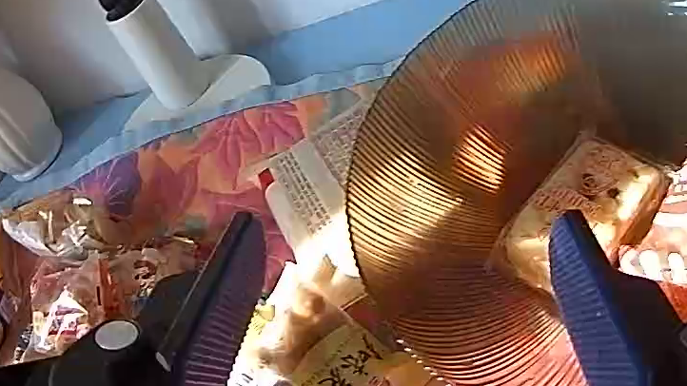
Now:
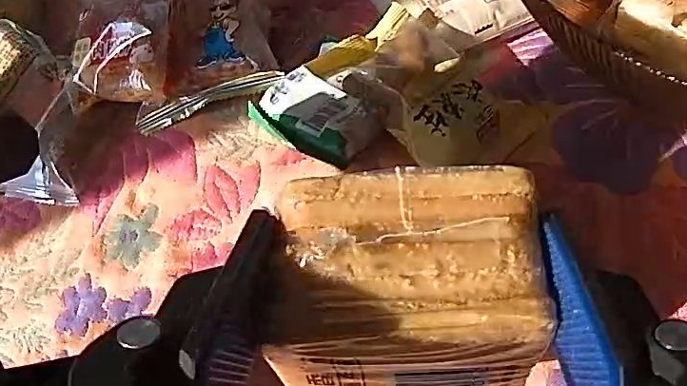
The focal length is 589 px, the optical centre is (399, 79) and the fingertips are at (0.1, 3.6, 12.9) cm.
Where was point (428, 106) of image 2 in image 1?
out of view
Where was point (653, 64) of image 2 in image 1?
[545, 298]
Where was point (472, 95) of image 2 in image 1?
[358, 368]
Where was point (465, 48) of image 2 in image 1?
[359, 302]
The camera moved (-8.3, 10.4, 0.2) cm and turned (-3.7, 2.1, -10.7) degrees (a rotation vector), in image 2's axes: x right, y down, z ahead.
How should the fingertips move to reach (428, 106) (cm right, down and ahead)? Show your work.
In image 1: out of view, so can't triangulate
Estimated depth ~ 25.2 cm
Right of the camera = (x - centre x) * depth / focal length = (428 - 399) * 25.2 / 589 = 1.2 cm
Down from the camera = (y - centre y) * depth / focal length = (106 - 79) * 25.2 / 589 = 1.2 cm
Offset = (right, down, depth) - fingertips = (1.2, 1.2, 25.2) - (0.1, 3.6, 12.9) = (1.1, -2.4, 12.3) cm
Between the fingers? no
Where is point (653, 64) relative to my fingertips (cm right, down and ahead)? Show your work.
In image 1: (545, 298)
Lens distortion: too large to triangulate
Estimated depth ~ 26.5 cm
Right of the camera ~ 12.2 cm
Down from the camera ~ -0.7 cm
Offset = (right, down, depth) - fingertips = (12.2, -0.7, 26.5) - (0.1, 3.6, 12.9) = (12.1, -4.3, 13.6) cm
Between the fingers? no
